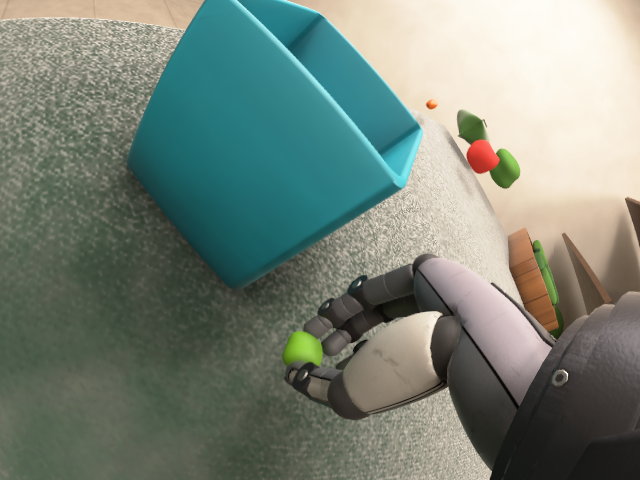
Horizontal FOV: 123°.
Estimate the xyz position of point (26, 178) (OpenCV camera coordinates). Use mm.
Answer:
(-182, -38, 117)

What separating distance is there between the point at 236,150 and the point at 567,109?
2391 millimetres

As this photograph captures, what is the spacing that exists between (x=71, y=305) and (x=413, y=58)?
254.7 centimetres

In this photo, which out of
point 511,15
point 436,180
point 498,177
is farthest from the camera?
point 511,15

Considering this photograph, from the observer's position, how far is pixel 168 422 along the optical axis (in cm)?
12.9

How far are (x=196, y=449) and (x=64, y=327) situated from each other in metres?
0.100

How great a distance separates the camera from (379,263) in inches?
13.84

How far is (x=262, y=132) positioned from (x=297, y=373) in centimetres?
10.7

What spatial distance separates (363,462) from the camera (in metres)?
0.203

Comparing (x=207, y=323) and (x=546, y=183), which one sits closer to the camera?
(x=207, y=323)

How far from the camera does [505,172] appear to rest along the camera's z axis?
122.4 cm

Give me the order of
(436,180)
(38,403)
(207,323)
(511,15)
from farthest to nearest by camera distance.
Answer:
1. (511,15)
2. (436,180)
3. (207,323)
4. (38,403)

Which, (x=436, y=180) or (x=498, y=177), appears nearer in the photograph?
(x=436, y=180)

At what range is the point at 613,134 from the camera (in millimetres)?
1274

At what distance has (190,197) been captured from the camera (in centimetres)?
16.3

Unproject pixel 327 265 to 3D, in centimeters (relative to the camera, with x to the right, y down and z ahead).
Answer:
(0.7, 2.4, 28.3)

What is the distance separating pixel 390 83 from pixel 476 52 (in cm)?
76.0

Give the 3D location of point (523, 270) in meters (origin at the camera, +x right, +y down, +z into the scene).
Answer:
(0.879, 0.132, 1.074)

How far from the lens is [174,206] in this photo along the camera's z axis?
0.174 metres

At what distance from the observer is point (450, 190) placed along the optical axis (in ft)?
2.707

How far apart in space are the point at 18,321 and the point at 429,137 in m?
1.125

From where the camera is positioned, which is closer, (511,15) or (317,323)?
(317,323)

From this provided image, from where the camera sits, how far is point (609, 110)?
124.2 centimetres
